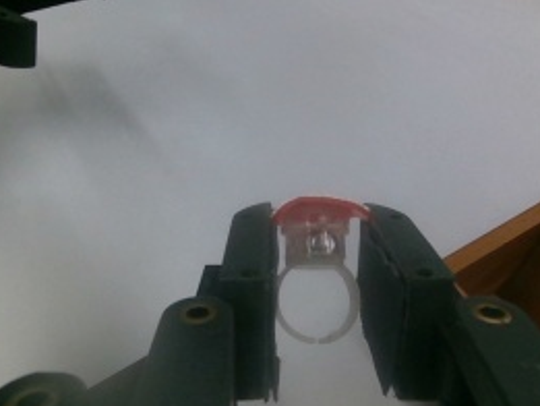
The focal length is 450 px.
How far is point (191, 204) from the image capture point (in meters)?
0.240

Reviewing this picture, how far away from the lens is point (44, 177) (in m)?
0.260

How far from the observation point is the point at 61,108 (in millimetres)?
306

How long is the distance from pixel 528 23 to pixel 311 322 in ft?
0.995

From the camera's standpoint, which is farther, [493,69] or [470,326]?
[493,69]

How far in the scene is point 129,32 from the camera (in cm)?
37.3

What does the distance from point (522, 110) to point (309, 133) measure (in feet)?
0.433

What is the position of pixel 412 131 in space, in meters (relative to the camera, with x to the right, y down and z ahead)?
(0.085, -0.043, 0.268)

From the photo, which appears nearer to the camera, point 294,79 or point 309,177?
point 309,177

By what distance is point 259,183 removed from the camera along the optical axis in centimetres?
24.7

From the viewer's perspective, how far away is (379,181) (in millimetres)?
242

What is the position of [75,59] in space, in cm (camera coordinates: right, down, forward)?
(-15.0, -11.1, 34.9)

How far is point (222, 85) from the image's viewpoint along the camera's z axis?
0.313 m

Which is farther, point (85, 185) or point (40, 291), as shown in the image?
point (85, 185)

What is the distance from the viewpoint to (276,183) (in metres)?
0.246

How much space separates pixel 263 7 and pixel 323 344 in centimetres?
30.9

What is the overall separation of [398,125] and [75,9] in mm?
315
